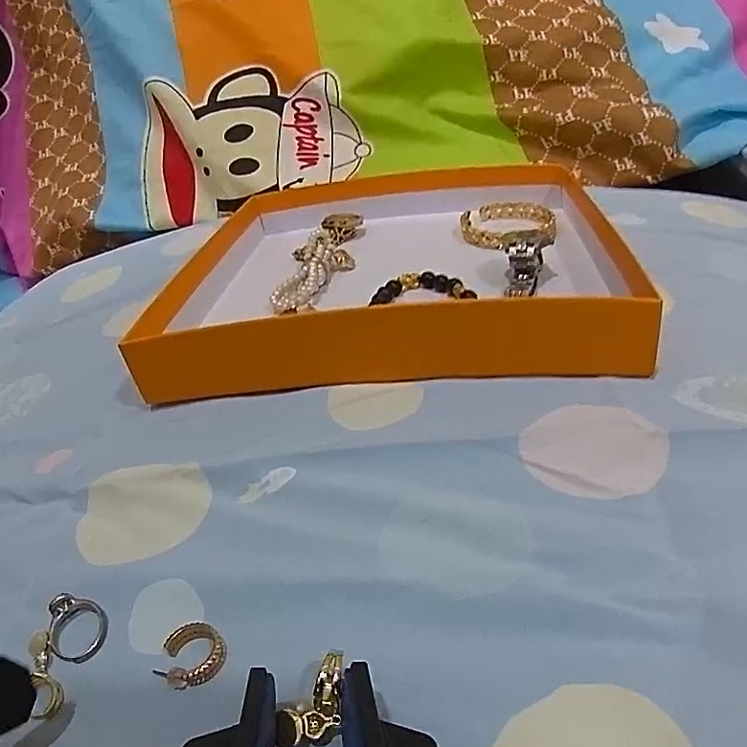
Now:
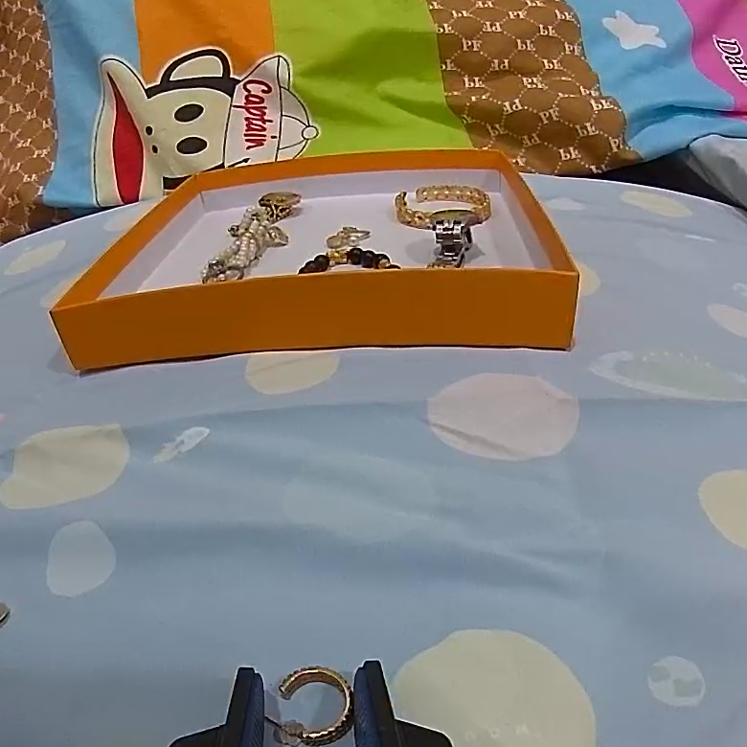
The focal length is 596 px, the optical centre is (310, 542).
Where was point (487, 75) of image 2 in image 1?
[537, 85]
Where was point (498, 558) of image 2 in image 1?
[600, 605]
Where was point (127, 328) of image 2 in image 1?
[200, 362]
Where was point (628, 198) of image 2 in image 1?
[689, 209]
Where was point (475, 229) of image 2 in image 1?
[546, 250]
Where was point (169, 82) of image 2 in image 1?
[216, 102]
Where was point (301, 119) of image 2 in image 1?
[353, 136]
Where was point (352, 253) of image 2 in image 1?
[424, 277]
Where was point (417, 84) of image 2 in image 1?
[466, 97]
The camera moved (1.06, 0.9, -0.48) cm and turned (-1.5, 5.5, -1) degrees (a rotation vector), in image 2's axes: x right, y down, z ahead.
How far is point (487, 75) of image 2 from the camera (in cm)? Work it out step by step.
Same point in image 1: (537, 85)
Lens distortion: too large to triangulate
Depth by eye: about 39.0 cm
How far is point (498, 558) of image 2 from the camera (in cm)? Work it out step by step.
Same point in image 1: (600, 605)
Lens distortion: too large to triangulate
Depth by eye: about 14.3 cm
